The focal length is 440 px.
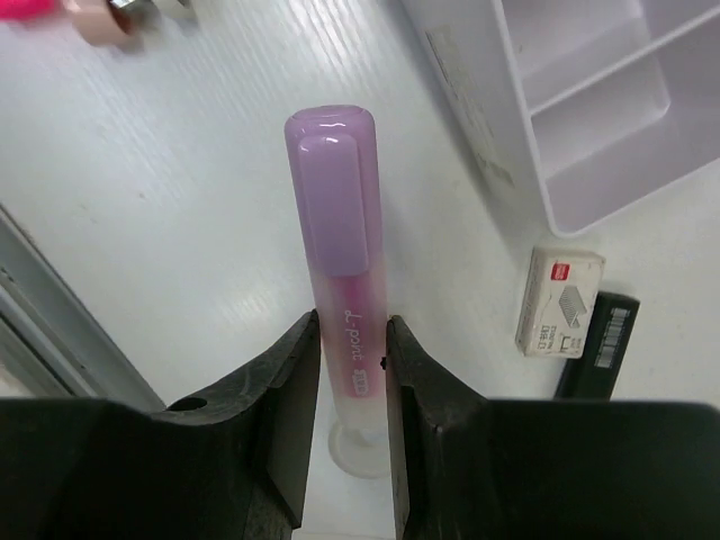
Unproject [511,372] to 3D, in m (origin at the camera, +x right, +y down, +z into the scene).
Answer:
(0.078, 0.059, 0.244)

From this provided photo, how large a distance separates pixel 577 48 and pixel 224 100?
0.158 metres

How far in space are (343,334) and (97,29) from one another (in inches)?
6.01

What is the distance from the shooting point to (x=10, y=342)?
0.236 meters

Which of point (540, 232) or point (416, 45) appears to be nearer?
point (416, 45)

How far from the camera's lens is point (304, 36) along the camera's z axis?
0.623 feet

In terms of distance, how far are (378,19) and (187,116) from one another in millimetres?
95

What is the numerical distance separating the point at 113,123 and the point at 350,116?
0.482 ft

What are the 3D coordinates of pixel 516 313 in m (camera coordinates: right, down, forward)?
(0.078, 0.025, 0.233)

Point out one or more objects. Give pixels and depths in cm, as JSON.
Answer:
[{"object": "marker", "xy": [335, 214], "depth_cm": 11.5}]

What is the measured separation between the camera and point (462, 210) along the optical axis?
215 millimetres

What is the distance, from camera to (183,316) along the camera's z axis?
0.229 meters

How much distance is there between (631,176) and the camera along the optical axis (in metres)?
0.159

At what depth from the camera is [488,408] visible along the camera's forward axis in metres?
0.034

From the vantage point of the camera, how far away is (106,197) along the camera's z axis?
0.209 metres

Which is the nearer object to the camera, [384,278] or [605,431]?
[605,431]

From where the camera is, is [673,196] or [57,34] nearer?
[57,34]

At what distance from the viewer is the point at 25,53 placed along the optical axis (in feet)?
0.620
